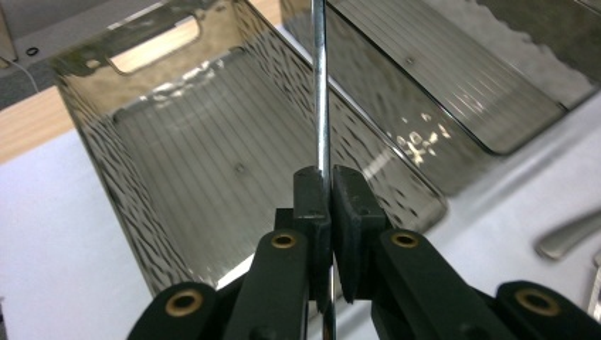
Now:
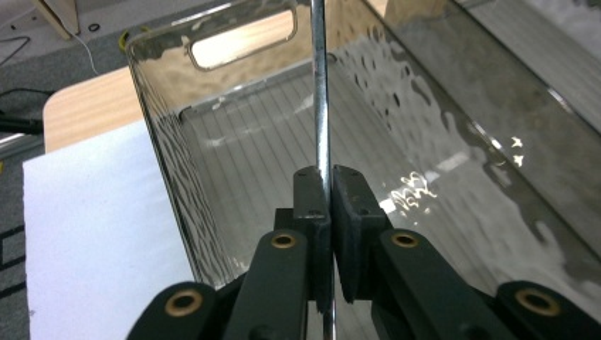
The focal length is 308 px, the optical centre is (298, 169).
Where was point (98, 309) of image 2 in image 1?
[61, 284]
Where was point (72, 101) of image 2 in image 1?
[13, 120]
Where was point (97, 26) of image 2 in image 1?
[35, 49]
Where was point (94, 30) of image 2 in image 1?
[32, 54]
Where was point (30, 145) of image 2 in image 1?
out of view
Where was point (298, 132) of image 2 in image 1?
[217, 116]
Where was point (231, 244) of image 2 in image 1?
[168, 213]
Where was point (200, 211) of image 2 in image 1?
[134, 188]
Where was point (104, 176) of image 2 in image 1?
[52, 178]
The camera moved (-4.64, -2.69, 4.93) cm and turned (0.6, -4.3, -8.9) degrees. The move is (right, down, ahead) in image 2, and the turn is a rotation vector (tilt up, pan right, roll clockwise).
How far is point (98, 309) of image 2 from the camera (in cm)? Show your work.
Match in image 1: (61, 284)
Lens distortion: small
Without the rotation = (61, 284) rotated by (-0.6, 4.3, 8.9) degrees = (81, 247)
Shift in y = 247 - 309 = -62 px
Pixels from centre = 247 - 169 = 78 px
Depth = (focal length * move down - pixels from centre * move ahead) / shift = (308 * (-2.69) - 78 * 4.93) / (-62) = (-828.52 - 384.54) / (-62) = -1213.06 / (-62) = 19.6 cm
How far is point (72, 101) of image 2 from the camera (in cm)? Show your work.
Match in image 1: (13, 120)
Lens distortion: small
Without the rotation = (13, 120) rotated by (-0.6, 4.3, 8.9) degrees = (63, 87)
Shift in y = 87 - 101 = -14 px
Pixels from centre = 87 - 169 = -82 px
Depth = (focal length * move down - pixels from centre * move ahead) / shift = (308 * (-2.69) - (-82) * 4.93) / (-14) = (-828.52 - (-404.26)) / (-14) = -424.26 / (-14) = 30.3 cm
